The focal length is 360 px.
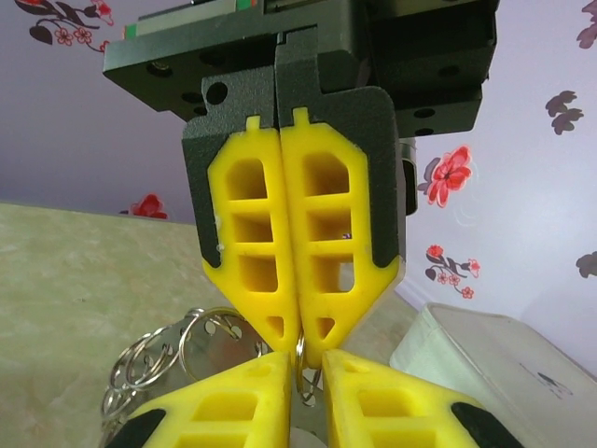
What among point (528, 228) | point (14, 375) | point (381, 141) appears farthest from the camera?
point (528, 228)

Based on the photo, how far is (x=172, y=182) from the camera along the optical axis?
64.1 centimetres

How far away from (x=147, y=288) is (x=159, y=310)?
0.122 ft

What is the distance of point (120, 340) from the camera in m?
0.325

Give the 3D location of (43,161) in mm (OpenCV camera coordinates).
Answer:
(-370, -91, 516)

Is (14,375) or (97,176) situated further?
(97,176)

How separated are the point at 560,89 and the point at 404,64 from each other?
61.7cm

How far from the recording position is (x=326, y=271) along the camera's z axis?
3.55 inches

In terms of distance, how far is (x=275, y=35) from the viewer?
0.262 feet

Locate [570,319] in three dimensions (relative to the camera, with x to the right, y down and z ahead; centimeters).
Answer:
(38.4, 13.5, 51.2)

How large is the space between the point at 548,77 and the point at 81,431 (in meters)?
0.736

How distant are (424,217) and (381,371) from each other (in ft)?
2.192

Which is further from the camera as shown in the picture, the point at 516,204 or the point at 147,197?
the point at 147,197

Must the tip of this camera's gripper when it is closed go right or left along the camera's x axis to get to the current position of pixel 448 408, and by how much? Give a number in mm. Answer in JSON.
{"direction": "right", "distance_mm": 24}

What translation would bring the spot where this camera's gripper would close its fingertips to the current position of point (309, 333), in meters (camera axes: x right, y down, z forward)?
(0.000, -0.009, -0.003)

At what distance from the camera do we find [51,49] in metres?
0.461

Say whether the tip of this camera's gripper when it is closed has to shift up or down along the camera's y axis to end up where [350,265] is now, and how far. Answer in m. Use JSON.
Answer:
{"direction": "up", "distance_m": 0.026}

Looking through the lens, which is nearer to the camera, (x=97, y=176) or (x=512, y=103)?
(x=97, y=176)

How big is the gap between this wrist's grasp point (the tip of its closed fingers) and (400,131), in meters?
0.084

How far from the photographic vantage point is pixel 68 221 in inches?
17.92

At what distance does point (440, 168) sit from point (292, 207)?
67.5 cm

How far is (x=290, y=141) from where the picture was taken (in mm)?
80

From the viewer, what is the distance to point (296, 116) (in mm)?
79

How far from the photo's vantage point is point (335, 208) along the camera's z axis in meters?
0.082

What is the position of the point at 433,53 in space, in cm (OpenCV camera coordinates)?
(3.4, -4.3, 9.2)

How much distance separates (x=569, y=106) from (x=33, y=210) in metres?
0.763

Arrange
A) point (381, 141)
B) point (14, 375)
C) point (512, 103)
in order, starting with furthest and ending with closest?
point (512, 103) → point (14, 375) → point (381, 141)
